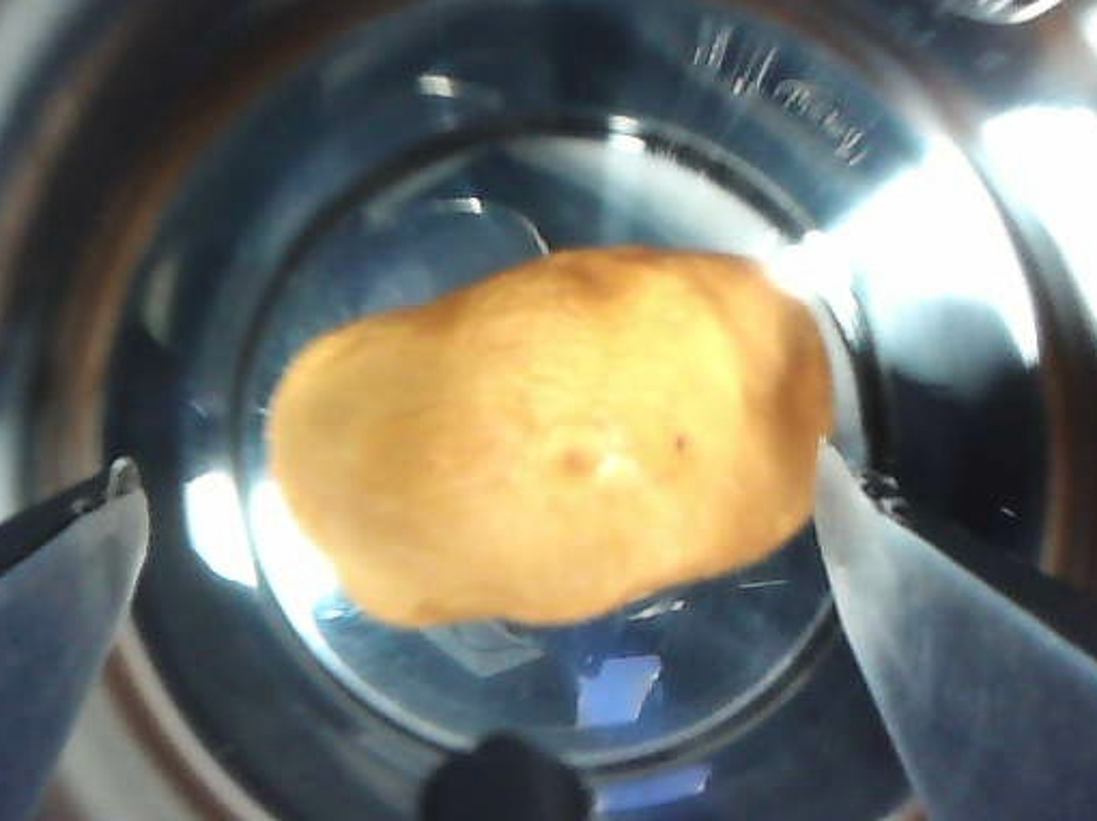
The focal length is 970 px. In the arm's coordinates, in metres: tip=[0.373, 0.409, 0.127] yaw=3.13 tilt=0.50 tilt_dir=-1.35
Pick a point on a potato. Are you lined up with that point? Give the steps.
Potato: at (556, 433)
Spot straight below the gripper: (493, 485)
Gap right in the picture ≈ 0.009 m
Gap up in the picture ≈ 0.007 m
Picture right, in the arm's axes = (cos(yaw), sin(yaw)) = (cos(3.13), sin(3.13)) = (-1.000, 0.012)
Picture up, in the arm's axes = (-sin(yaw), cos(yaw)) = (-0.012, -1.000)
Move = gap right × picture right + gap up × picture up = 0.009 × (-1.000, 0.012) + 0.007 × (-0.012, -1.000) = (-0.009, -0.007) m
New position = tip + move = (0.373, 0.409) + (-0.009, -0.007) = (0.364, 0.402) m
Length of the move = √((-0.009)² + (-0.007)²) = 0.011 m
Lined up (within 0.02 m)? 0.011 < 0.02, so yes
